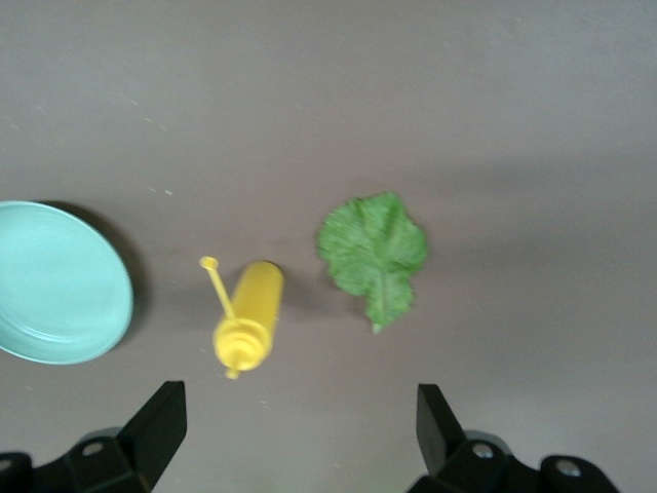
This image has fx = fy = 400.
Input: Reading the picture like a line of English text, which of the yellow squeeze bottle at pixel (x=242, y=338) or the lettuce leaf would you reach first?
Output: The yellow squeeze bottle.
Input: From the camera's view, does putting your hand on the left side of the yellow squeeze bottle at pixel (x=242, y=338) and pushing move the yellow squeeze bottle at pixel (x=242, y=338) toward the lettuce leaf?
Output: Yes.
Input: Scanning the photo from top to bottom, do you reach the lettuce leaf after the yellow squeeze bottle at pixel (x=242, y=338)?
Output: No.
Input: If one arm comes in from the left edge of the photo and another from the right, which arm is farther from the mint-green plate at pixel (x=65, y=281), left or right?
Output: Right.
